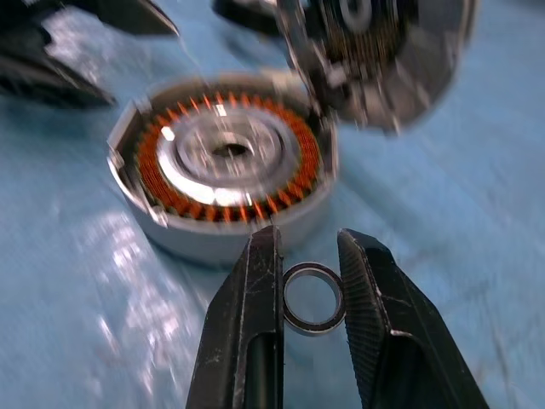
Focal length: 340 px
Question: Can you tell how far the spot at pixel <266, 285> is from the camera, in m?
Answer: Close to 0.070 m.

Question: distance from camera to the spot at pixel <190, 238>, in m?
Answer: Estimated at 0.122 m.

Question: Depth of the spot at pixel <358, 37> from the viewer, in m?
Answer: Around 0.118 m.

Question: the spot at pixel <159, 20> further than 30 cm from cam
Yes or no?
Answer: No.

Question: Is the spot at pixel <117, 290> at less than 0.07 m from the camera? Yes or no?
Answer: No.

